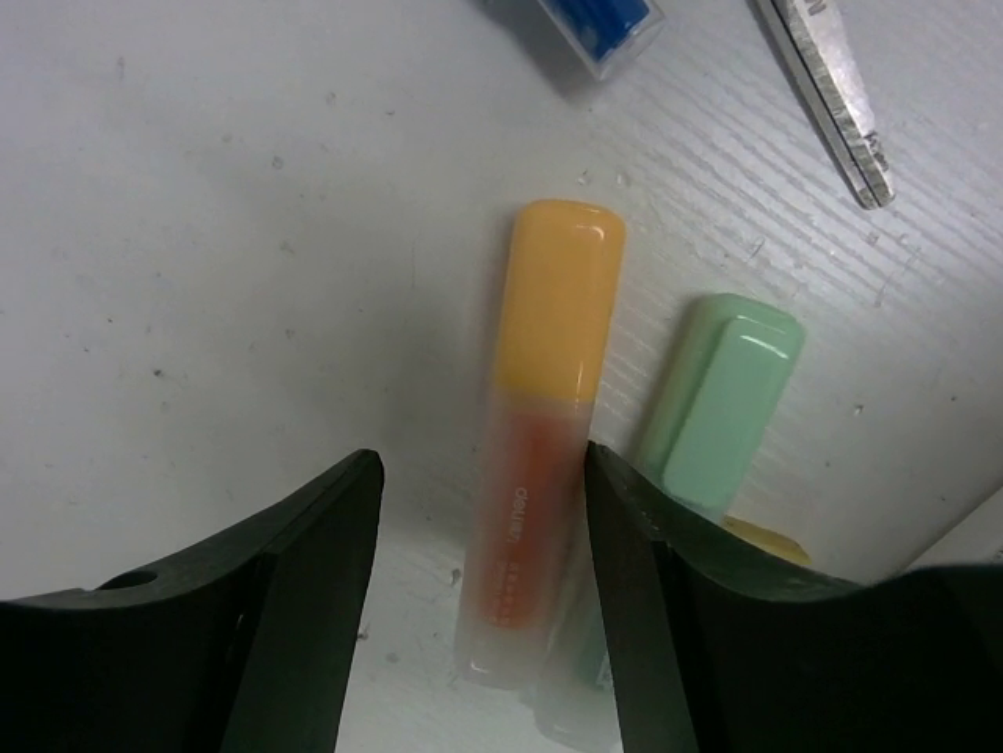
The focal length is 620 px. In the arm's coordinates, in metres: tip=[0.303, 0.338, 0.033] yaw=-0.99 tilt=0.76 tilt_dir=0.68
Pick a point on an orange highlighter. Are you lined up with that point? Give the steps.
Orange highlighter: at (541, 455)
Going straight down, the gripper lands at: (483, 460)
Gap right in the picture ≈ 0.014 m
Gap up in the picture ≈ 0.004 m
Picture right, in the arm's axes = (cos(yaw), sin(yaw)) = (cos(-0.99), sin(-0.99)) = (0.549, -0.836)
Picture up, in the arm's axes = (-sin(yaw), cos(yaw)) = (0.836, 0.549)
Move = gap right × picture right + gap up × picture up = 0.014 × (0.549, -0.836) + 0.004 × (0.836, 0.549) = (0.011, -0.010) m
New position = tip + move = (0.303, 0.338) + (0.011, -0.010) = (0.314, 0.328) m
Distance to move = √(0.011² + (-0.010)²) = 0.015 m
Lined up (within 0.02 m)? 0.015 < 0.02, so yes
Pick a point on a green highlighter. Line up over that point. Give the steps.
Green highlighter: at (713, 408)
Going straight down, the gripper lands at: (483, 460)
Gap right in the picture ≈ 0.054 m
Gap up in the picture ≈ 0.013 m
Picture right, in the arm's axes = (cos(yaw), sin(yaw)) = (cos(-0.99), sin(-0.99)) = (0.549, -0.836)
Picture up, in the arm's axes = (-sin(yaw), cos(yaw)) = (0.836, 0.549)
Move = gap right × picture right + gap up × picture up = 0.054 × (0.549, -0.836) + 0.013 × (0.836, 0.549) = (0.041, -0.038) m
New position = tip + move = (0.303, 0.338) + (0.041, -0.038) = (0.344, 0.300) m
Distance to move = √(0.041² + (-0.038)²) = 0.056 m
Lined up already (within 0.02 m)? 0.056 ≥ 0.02, so no
